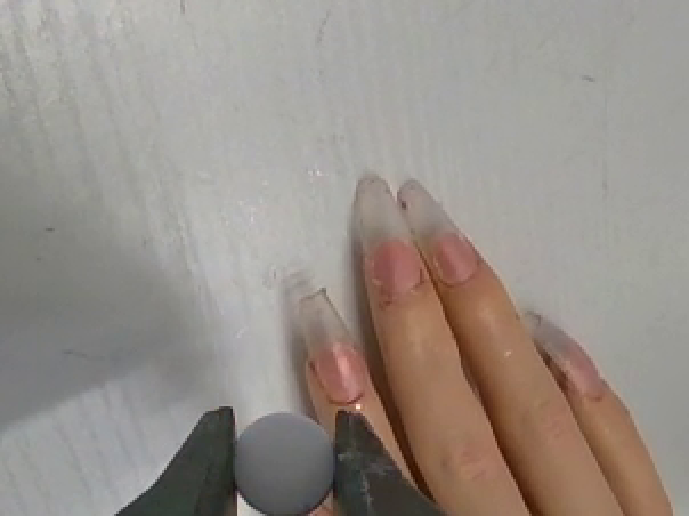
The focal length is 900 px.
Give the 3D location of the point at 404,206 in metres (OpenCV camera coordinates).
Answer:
(0.012, -0.010, 0.183)

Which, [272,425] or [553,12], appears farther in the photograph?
[553,12]

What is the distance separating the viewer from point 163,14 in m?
0.14

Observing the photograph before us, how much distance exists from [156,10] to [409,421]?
9.4cm

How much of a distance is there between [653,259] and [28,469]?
0.16 meters

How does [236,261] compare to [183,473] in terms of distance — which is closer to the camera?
[183,473]

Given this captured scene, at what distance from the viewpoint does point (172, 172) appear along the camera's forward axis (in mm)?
153

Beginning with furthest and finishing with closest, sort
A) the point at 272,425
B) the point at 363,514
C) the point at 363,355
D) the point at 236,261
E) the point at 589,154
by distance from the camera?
the point at 589,154 → the point at 363,355 → the point at 236,261 → the point at 272,425 → the point at 363,514

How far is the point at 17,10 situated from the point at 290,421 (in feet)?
0.24

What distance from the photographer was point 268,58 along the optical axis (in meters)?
0.16

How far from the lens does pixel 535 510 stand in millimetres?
200

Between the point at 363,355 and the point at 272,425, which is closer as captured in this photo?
the point at 272,425

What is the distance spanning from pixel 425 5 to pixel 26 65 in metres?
0.07

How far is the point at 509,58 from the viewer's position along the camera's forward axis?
0.19 meters

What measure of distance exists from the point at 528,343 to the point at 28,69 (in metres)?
0.11

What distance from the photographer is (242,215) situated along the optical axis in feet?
0.54

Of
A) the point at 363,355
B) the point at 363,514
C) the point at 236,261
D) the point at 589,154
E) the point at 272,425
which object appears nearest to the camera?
the point at 363,514

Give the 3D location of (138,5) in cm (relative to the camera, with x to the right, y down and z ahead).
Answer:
(-3.3, -3.9, 14.2)

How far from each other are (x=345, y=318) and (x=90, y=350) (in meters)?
0.05

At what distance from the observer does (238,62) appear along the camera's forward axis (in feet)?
0.51

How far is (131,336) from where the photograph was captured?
15.8 cm

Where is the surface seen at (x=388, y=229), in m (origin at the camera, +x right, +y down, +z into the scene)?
(0.008, -0.005, 0.177)

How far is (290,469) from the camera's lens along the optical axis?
126mm
